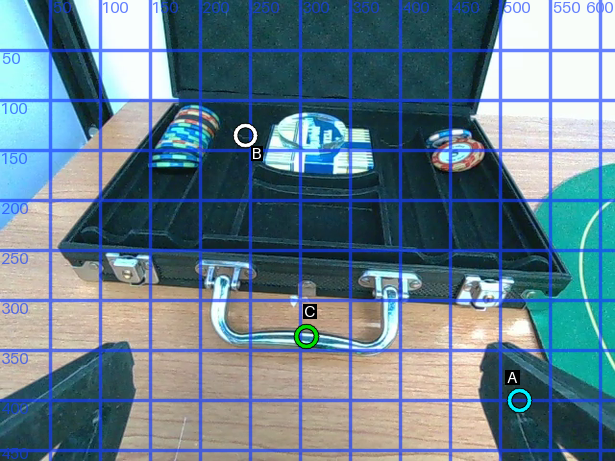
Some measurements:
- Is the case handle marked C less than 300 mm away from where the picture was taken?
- yes
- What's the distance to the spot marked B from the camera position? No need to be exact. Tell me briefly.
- Roughly 350 mm.
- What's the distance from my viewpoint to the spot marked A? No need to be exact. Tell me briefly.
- Roughly 77 mm from the viewpoint.
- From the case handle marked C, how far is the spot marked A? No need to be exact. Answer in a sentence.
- That's roughly 135 mm.
